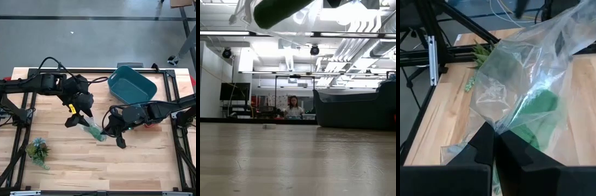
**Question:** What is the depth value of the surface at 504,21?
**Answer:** Approx. 2.32 m.

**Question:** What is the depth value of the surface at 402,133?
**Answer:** Approx. 1.33 m.

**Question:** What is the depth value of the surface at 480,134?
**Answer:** Approx. 0.09 m.

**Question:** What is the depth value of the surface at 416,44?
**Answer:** Approx. 2.30 m.

